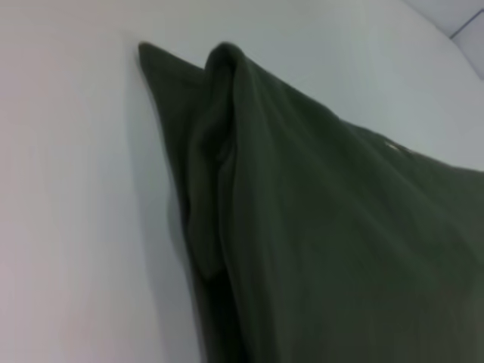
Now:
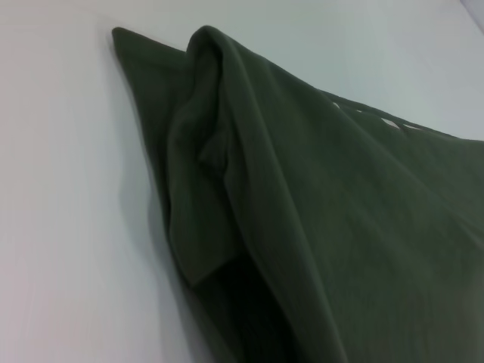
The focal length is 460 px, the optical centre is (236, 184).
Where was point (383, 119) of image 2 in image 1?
[385, 142]
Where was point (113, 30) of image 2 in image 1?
[140, 45]
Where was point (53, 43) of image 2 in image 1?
[82, 52]
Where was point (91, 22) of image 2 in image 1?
[116, 35]
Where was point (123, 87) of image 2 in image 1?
[145, 96]
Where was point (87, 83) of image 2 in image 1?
[113, 90]
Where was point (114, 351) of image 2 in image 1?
[136, 336]
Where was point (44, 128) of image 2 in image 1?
[73, 127]
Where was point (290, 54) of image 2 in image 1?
[297, 78]
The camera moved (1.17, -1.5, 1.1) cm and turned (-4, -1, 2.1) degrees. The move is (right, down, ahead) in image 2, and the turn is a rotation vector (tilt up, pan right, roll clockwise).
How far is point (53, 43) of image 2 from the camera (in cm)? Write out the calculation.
Same point in image 1: (82, 52)
Lens distortion: small
Without the rotation = (82, 52) rotated by (4, 1, -2.1) degrees = (82, 23)
Disparity in x = 82 − 53 = 29 px
Pixels from centre = 82 − 236 = -154 px
Depth = (focal length × move right − pixels from centre × move ahead) / disparity = (460 × 1.17 − (-154) × 1.1) / 29 = (538.2 − (-169.4)) / 29 = 707.6 / 29 = 24.4 cm
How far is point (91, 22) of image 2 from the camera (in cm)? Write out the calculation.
Same point in image 1: (116, 35)
Lens distortion: small
Without the rotation = (116, 35) rotated by (4, 1, -2.1) degrees = (116, 4)
Disparity in x = 116 − 91 = 25 px
Pixels from centre = 116 − 236 = -120 px
Depth = (focal length × move right − pixels from centre × move ahead) / disparity = (460 × 1.17 − (-120) × 1.1) / 25 = (538.2 − (-132)) / 25 = 670.2 / 25 = 26.8 cm
